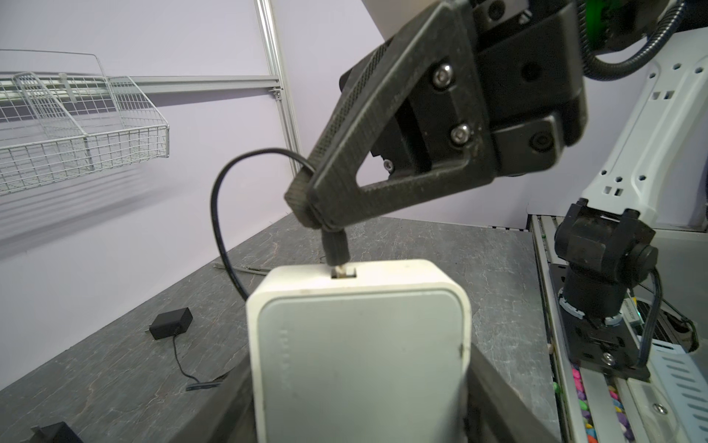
Q1. The surface at (x=326, y=229) — depth? No need to be exact. Use a full sentence.
A1. Judging by eye, the surface at (x=326, y=229) is 8cm from the camera.

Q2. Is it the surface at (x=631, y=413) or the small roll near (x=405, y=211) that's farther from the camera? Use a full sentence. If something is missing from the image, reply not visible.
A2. not visible

Q3. Locate a black plug with one point. If something is missing from the image, reply not visible.
A3. (x=335, y=249)

Q4. Any idea how far the surface at (x=205, y=45) is from the surface at (x=280, y=378)? No need to be exact. Use a full sentence.
A4. The estimated distance from the surface at (x=280, y=378) to the surface at (x=205, y=45) is 79cm.

